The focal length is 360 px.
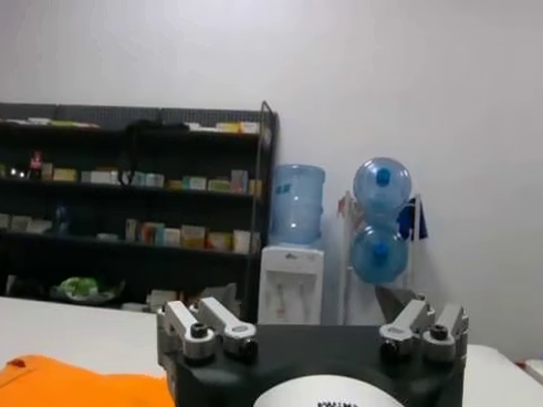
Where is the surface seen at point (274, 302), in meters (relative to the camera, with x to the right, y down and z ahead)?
(0.018, 0.477, 1.749)

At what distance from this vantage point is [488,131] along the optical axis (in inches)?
76.95

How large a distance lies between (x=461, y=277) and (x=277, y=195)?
1123mm

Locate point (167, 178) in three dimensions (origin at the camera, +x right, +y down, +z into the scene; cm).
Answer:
(-63.3, -15.2, 225.3)

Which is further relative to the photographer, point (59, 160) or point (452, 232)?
point (59, 160)

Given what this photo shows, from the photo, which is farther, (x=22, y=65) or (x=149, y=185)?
(x=22, y=65)

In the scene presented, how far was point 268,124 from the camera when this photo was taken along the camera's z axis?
2072mm

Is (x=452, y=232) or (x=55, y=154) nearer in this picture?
(x=452, y=232)

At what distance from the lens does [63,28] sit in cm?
249.6

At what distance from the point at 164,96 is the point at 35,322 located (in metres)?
1.869

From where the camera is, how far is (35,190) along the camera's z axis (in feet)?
7.897

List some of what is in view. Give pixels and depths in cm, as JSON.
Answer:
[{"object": "orange fabric", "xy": [54, 382], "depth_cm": 45.2}]

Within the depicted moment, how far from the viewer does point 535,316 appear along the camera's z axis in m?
1.867

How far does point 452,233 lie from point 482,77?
0.893 metres

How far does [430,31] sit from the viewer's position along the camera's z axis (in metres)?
2.033

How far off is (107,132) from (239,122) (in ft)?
2.471

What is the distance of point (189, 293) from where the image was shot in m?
2.176

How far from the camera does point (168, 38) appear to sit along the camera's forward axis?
2.347 meters
